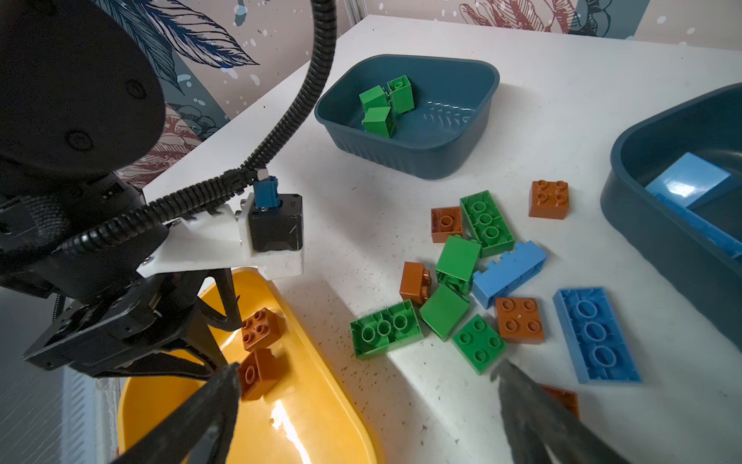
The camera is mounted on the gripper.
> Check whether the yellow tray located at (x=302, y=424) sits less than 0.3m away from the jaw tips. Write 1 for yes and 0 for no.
1
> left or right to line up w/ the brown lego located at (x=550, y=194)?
right
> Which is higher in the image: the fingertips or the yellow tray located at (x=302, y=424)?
the fingertips
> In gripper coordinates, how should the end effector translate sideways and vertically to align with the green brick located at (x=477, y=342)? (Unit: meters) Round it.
0.09m to the right, then 0.09m down
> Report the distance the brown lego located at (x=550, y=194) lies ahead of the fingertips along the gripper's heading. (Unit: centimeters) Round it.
approximately 19cm
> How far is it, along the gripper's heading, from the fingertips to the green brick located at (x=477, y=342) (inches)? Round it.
approximately 4in
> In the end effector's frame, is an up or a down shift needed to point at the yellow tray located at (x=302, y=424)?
down
